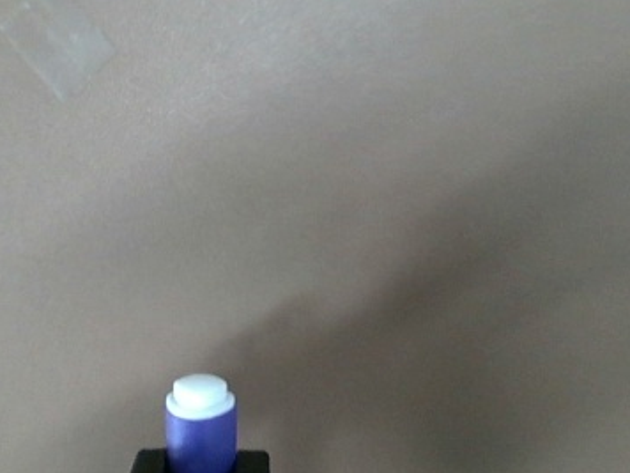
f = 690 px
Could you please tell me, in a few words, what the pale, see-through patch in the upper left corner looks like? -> A piece of clear tape
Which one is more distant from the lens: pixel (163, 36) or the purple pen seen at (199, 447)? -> That would be pixel (163, 36).
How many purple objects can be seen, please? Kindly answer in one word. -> One
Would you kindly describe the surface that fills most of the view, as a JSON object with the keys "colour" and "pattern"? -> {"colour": "greyish brown", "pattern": "plain"}
